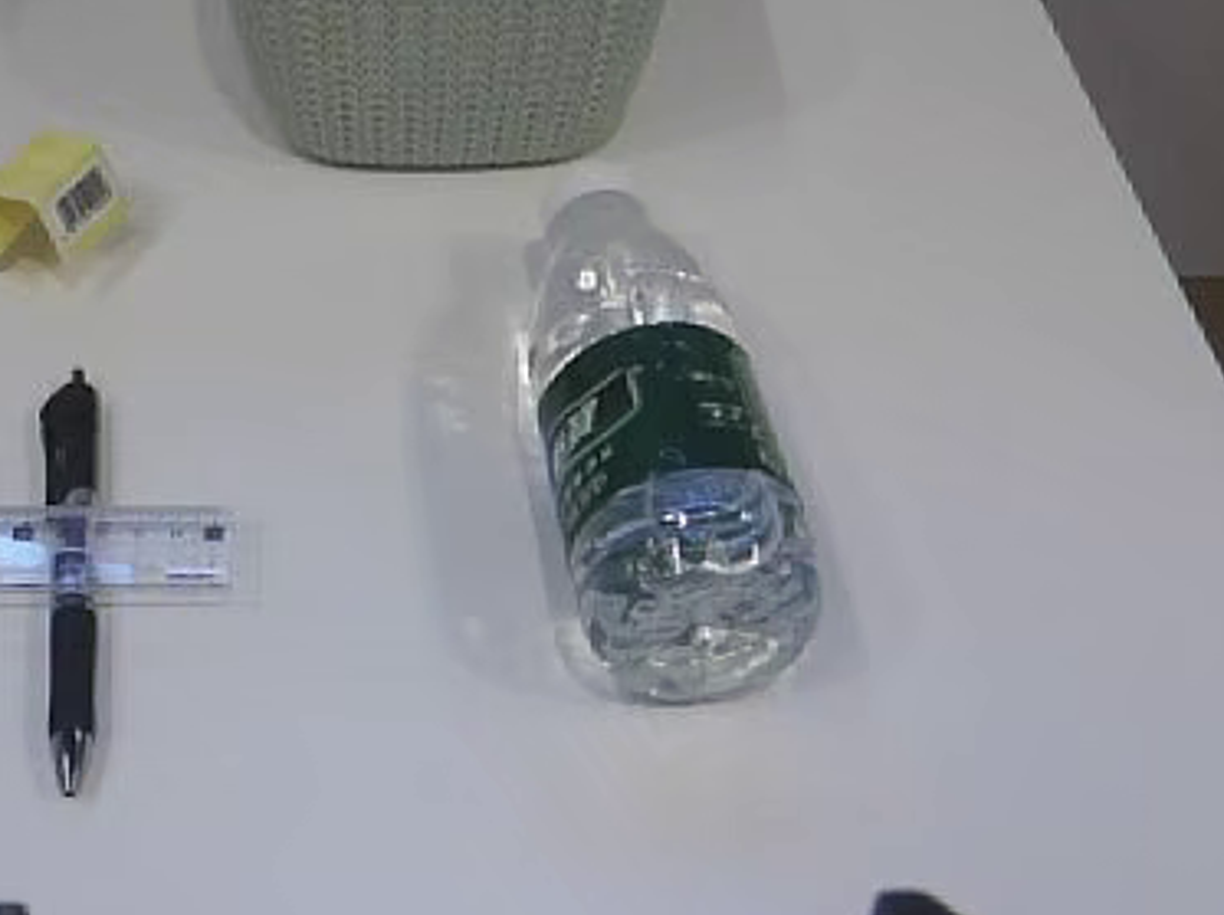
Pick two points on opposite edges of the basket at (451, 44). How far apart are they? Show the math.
Actual span ≈ 13.5 cm
Opposite edges: (237, 26), (657, 26)
Span in pixels = 657 − 237 = 420 px
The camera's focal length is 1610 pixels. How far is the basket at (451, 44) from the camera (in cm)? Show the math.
Depth = focal length × actual span ÷ span in pixels = 1610 × 13.5 ÷ 420 = 51.8 cm
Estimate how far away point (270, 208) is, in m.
0.540
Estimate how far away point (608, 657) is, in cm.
40.1
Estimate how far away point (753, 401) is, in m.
0.416
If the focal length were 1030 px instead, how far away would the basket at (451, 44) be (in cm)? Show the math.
Depth = focal length × actual span ÷ span in pixels = 1030 × 13.5 ÷ 420 = 33.1 cm
